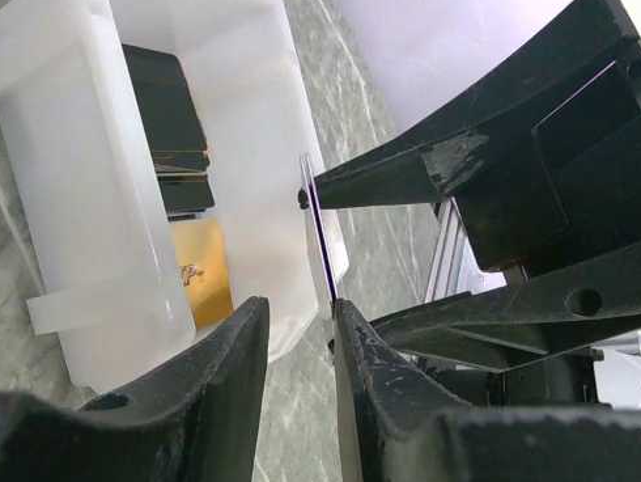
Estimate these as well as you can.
Query: What distance separates the surface at (96, 71) from the camera?
Result: around 15.4 cm
Query: What distance separates the surface at (98, 359) from the camera?
Result: around 18.7 cm
Query: What distance separates the surface at (438, 21) from the camera?
Result: around 55.2 cm
Query: What distance separates the surface at (88, 47) from the camera?
Result: around 15.5 cm
Query: What distance separates the surface at (67, 58) from the camera?
Result: around 16.7 cm
Query: What distance separates the surface at (59, 50) from the camera?
Result: around 16.6 cm
